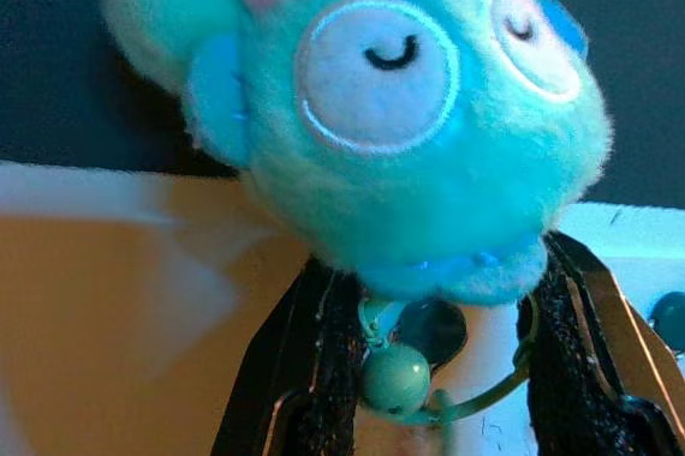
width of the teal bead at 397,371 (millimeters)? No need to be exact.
Just about 13 millimeters.
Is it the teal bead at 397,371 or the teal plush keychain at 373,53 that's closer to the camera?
The teal plush keychain.
